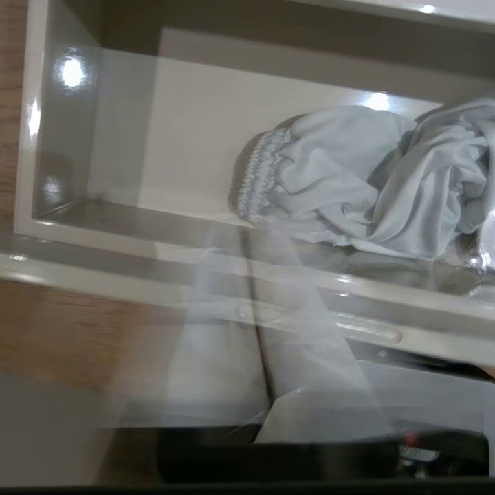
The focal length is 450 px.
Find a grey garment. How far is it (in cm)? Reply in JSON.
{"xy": [364, 191], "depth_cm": 44.1}
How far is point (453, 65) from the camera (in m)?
0.473
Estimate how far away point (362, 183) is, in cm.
44.5
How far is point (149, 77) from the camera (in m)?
0.496
